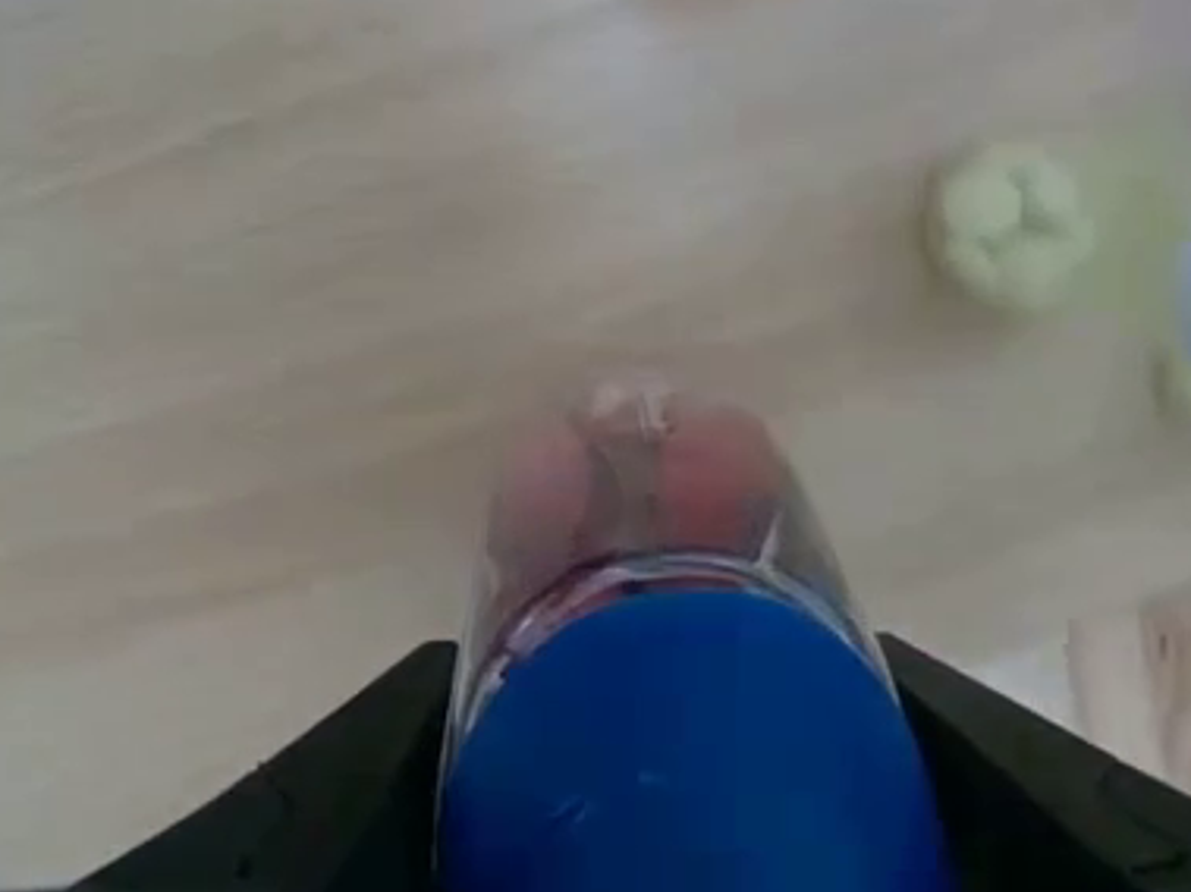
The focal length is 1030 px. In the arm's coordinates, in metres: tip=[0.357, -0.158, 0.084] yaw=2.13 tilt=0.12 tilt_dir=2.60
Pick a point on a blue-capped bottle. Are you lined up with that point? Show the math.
Blue-capped bottle: pixel (677, 723)
Going straight down, the gripper lands at: (648, 682)
Gap right in the image: about -0.006 m (measured in the arm's xy plane; from this camera angle, the point appears right of the landing spot)
Gap up in the image: about 0.015 m (measured in the arm's xy plane; from this camera angle, the point appears below the landing spot)
Image right, in the arm's axes = (cos(yaw), sin(yaw)) = (cos(2.13), sin(2.13)) = (-0.531, 0.848)
Image up, in the arm's axes = (-sin(yaw), cos(yaw)) = (-0.848, -0.531)
Move = gap right * image right + gap up * image up = -0.006 * (-0.531, 0.848) + 0.015 * (-0.848, -0.531) = (-0.010, -0.013) m
New position = tip + move = (0.357, -0.158) + (-0.010, -0.013) = (0.347, -0.171) m
Length of the move = sqrt((-0.010)^2 + (-0.013)^2) = 0.016 m
Lined up (within 0.02 m)? 0.016 < 0.02, so yes
